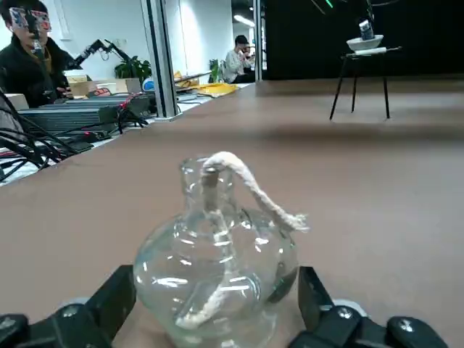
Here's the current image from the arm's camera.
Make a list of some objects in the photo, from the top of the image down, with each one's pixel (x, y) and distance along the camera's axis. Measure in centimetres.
- white bowl: [357, 43]; 54.4 cm
- cardboard box: [124, 85]; 129.1 cm
- yellow plastic bag: [220, 88]; 135.7 cm
- black electronic device: [97, 114]; 59.2 cm
- black electronic device: [90, 137]; 56.5 cm
- black electronic device: [80, 146]; 50.0 cm
- white rope: [211, 169]; 12.3 cm

